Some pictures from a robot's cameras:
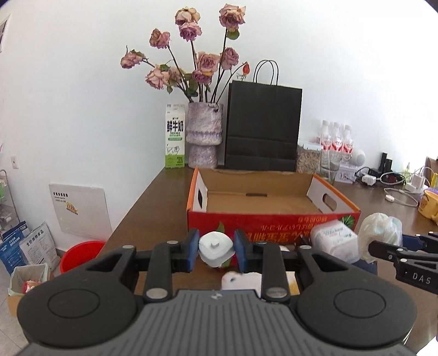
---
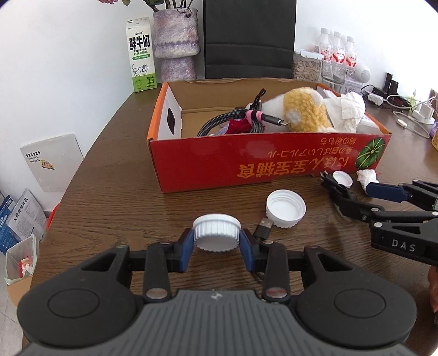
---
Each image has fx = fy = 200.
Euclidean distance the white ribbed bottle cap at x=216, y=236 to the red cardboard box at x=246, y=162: 9.9 cm
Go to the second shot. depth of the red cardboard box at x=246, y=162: 21.3 cm
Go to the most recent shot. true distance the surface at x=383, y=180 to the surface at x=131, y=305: 35.7 cm
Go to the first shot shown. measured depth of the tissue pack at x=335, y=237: 27.7 cm
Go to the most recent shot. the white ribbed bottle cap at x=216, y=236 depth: 14.1 cm
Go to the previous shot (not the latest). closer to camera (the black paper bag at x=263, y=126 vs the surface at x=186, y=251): the surface at x=186, y=251
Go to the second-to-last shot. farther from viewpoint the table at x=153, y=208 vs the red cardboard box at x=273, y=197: the red cardboard box
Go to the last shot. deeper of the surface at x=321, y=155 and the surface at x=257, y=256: the surface at x=321, y=155
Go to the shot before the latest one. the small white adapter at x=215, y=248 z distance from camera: 14.0 cm
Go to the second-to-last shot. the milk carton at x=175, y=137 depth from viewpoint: 71.7 cm
